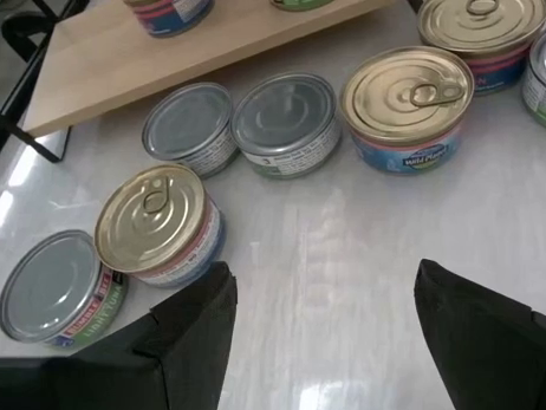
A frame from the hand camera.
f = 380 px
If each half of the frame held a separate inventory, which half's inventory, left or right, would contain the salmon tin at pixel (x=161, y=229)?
Left
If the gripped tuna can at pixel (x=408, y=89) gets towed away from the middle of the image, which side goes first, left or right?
Right
